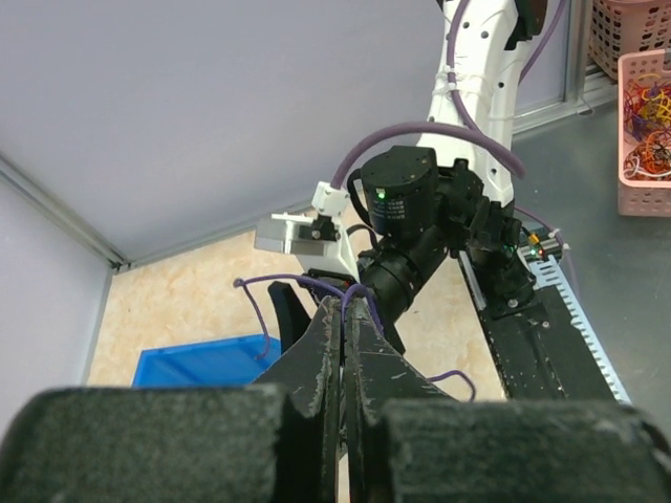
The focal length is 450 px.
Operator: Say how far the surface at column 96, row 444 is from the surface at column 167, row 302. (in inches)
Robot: As the crow flies, the surface at column 96, row 444 to the surface at column 167, row 302 is 36.1 inches.
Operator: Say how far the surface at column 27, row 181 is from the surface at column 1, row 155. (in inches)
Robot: As the crow flies, the surface at column 27, row 181 to the surface at column 1, row 155 is 2.4 inches.
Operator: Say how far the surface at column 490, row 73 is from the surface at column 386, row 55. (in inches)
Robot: As the crow flies, the surface at column 490, row 73 to the surface at column 386, row 55 is 13.6 inches.
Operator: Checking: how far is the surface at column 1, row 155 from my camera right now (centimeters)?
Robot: In this image, the depth of the surface at column 1, row 155 is roughly 81.6 centimeters.
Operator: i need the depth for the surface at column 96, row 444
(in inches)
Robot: In camera coordinates, the surface at column 96, row 444 has a depth of 1.3 inches.
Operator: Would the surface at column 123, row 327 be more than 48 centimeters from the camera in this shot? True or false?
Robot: true
